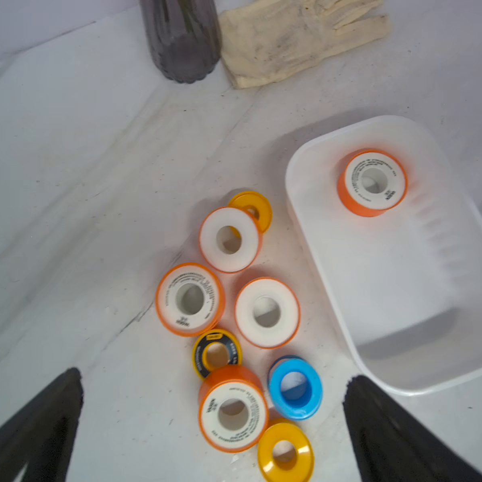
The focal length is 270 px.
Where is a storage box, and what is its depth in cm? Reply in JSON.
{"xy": [403, 293], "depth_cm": 30.9}
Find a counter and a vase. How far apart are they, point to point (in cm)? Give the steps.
Counter: pixel (10, 209), depth ≈ 37.5 cm
Vase: pixel (180, 41), depth ≈ 34.1 cm
Difference across the image ≈ 31.0 cm
Depth difference = 37.5 − 34.1 = 3.4 cm
Straight-line distance = √(difference across the image² + depth difference²) = √(31.0² + 3.4²) = 31.2 cm
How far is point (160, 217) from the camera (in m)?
0.356
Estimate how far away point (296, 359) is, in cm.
28.3
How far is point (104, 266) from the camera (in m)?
0.346
